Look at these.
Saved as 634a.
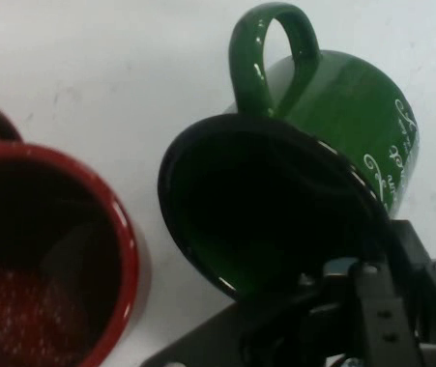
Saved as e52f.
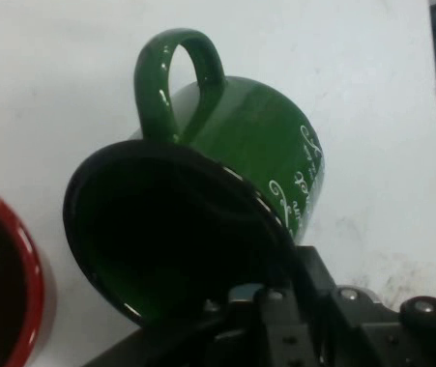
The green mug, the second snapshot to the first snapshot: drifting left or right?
right
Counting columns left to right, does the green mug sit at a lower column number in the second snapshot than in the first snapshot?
yes
